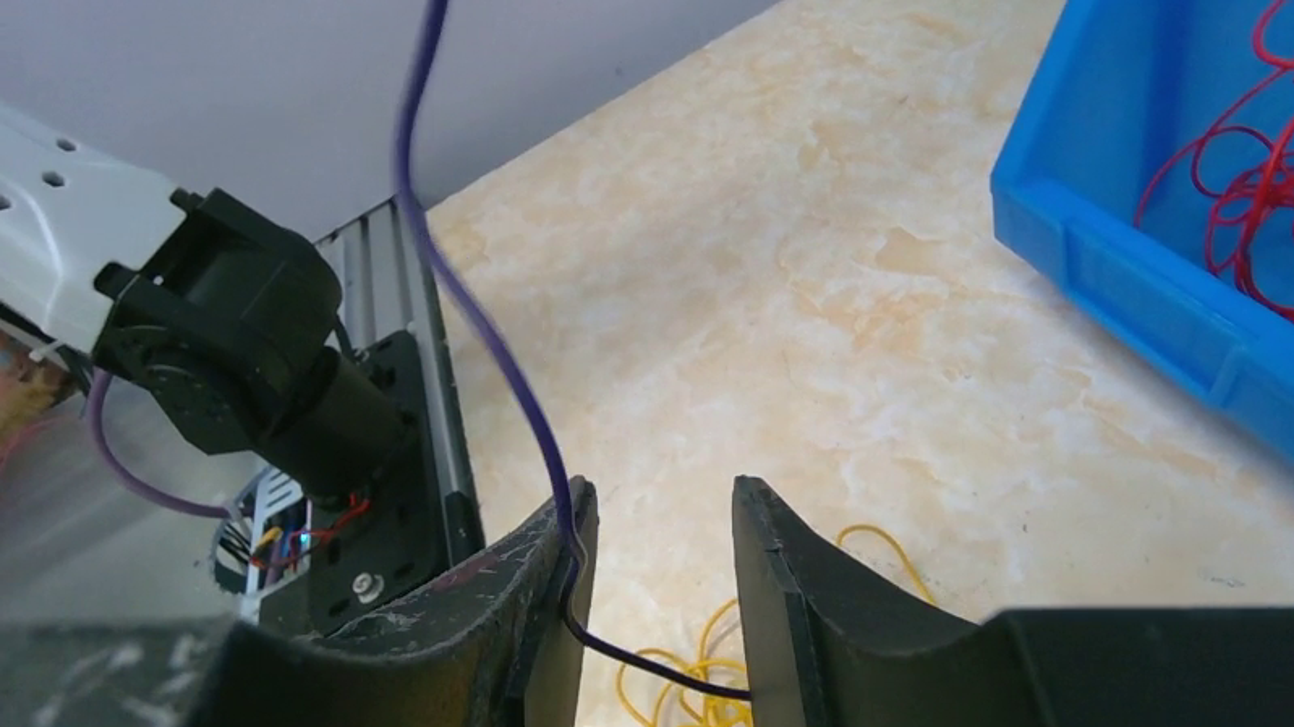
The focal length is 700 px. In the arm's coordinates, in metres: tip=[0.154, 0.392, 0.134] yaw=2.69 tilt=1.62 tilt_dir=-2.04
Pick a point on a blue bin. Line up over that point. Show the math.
Blue bin: at (1152, 63)
Where the gripper would land: (802, 690)
Gap right in the image ≈ 0.168 m
Gap up in the image ≈ 0.166 m
Image right, in the arm's axes = (cos(yaw), sin(yaw)) = (cos(2.69), sin(2.69)) = (-0.900, 0.436)
Image up, in the arm's axes = (-sin(yaw), cos(yaw)) = (-0.436, -0.900)
Move = gap right * image right + gap up * image up = 0.168 * (-0.900, 0.436) + 0.166 * (-0.436, -0.900) = (-0.224, -0.076) m
New position = tip + move = (0.154, 0.392) + (-0.224, -0.076) = (-0.070, 0.316) m
Distance to move = sqrt((-0.224)^2 + (-0.076)^2) = 0.237 m
Lined up before the move (within 0.02 m)? 0.237 >= 0.02, so no
